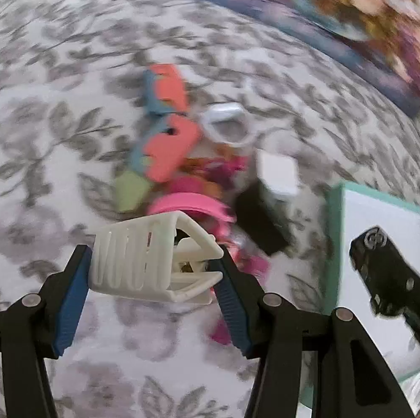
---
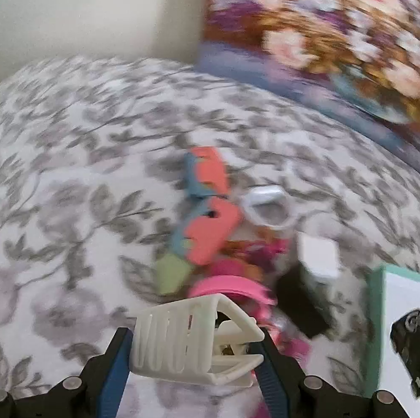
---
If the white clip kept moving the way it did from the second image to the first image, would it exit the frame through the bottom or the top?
the top

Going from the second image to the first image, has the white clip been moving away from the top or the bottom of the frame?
the bottom

